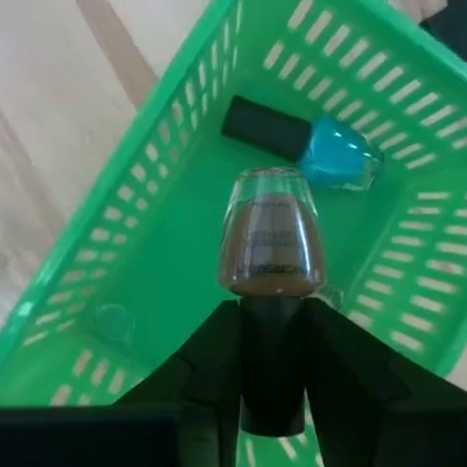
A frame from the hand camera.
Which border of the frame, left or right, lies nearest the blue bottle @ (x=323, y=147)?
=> Right
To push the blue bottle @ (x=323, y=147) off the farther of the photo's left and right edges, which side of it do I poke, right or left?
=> Right
